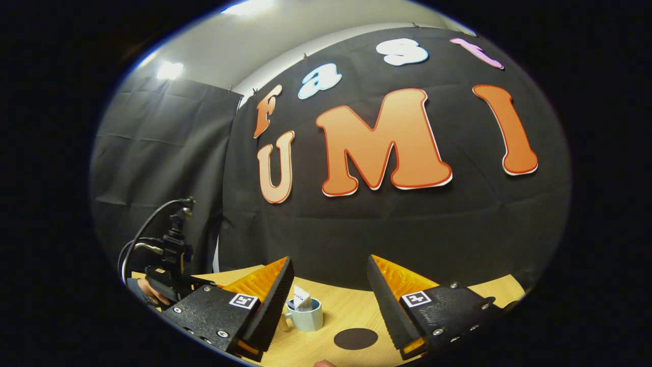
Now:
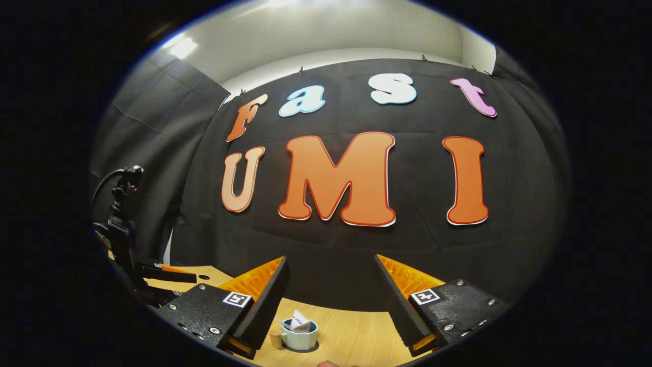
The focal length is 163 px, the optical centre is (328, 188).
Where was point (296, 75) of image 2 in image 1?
[302, 62]
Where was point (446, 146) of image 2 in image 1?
[478, 93]
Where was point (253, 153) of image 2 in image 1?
[284, 140]
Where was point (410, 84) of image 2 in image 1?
[417, 46]
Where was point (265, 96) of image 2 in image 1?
[278, 86]
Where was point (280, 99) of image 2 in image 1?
[295, 85]
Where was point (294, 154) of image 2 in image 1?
[326, 129]
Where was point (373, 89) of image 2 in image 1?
[384, 55]
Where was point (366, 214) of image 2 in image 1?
[420, 174]
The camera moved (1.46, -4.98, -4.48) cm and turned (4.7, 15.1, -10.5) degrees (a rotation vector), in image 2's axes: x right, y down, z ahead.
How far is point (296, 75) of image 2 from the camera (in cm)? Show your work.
In image 1: (302, 62)
Lens distortion: too large to triangulate
Depth ≈ 75.2 cm
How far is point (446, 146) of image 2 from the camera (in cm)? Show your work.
In image 1: (478, 93)
Lens distortion: too large to triangulate
Depth ≈ 35.7 cm
